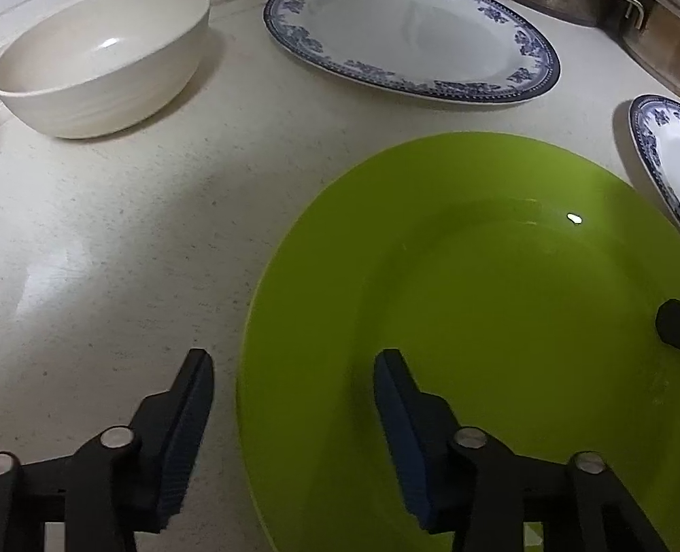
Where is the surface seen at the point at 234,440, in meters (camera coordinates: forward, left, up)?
(0.122, 0.032, -0.053)

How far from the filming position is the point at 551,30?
0.310 m

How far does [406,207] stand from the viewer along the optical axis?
154 millimetres

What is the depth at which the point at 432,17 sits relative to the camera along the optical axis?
11.15 inches

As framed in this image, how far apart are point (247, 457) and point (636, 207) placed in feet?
0.632

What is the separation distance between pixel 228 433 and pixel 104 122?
15.1cm

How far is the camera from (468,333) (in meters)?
0.140

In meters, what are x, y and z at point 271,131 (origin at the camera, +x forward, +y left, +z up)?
(0.196, 0.033, 0.072)

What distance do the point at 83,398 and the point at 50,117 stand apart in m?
0.125

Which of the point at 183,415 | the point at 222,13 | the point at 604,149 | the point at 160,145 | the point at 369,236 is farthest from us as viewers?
the point at 222,13

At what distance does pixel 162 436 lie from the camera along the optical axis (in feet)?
0.245

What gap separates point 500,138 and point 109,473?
184mm

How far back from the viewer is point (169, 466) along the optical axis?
0.228 ft

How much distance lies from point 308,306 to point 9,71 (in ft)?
0.698

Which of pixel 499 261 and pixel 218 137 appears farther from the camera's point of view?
pixel 218 137

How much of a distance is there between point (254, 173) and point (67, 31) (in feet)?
0.544

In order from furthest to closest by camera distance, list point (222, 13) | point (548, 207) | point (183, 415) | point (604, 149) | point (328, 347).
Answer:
point (222, 13), point (604, 149), point (548, 207), point (328, 347), point (183, 415)

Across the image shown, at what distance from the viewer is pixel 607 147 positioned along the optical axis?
0.218 meters

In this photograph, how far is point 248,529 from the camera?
0.353 feet

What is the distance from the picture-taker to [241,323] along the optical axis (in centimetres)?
14.3

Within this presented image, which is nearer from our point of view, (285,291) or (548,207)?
(285,291)

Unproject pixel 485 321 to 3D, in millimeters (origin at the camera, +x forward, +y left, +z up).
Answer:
(143, -52, -17)

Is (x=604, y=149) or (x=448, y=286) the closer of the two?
(x=448, y=286)
